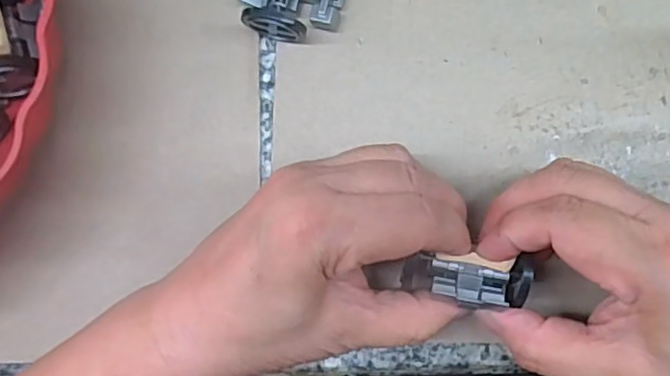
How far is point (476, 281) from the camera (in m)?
0.22
